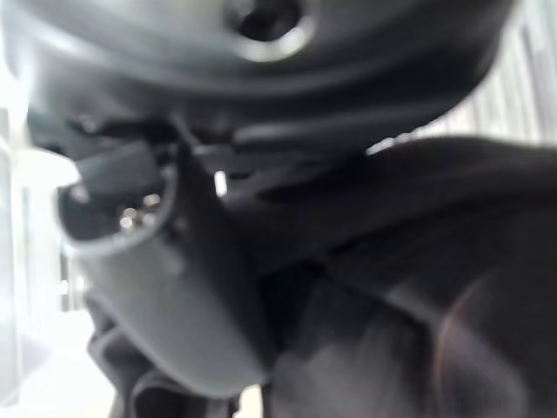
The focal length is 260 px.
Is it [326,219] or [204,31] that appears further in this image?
[326,219]

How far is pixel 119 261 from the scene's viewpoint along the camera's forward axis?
5.3 cm

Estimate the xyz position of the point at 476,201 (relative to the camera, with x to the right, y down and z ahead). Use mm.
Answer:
(59, -5, 77)

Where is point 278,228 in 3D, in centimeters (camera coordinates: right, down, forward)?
(0.0, 0.3, 7.9)

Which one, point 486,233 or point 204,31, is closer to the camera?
point 204,31

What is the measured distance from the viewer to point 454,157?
0.085 meters

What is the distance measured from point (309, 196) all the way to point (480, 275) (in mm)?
50

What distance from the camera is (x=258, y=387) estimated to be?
8.1 centimetres

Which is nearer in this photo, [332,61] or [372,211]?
[332,61]

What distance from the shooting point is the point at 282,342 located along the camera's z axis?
0.078 m

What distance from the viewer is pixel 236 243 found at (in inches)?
2.75

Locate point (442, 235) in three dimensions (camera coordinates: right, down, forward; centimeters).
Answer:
(4.7, 0.5, 7.5)

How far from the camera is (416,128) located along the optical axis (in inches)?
2.48

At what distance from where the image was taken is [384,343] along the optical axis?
0.227 ft

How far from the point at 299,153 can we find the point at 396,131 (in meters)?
0.023

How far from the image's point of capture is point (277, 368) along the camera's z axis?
81 mm

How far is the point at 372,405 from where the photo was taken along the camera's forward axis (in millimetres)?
68

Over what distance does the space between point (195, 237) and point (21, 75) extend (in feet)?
0.139

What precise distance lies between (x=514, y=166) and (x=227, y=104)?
0.087 meters

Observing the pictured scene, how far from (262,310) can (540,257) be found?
2.86 inches
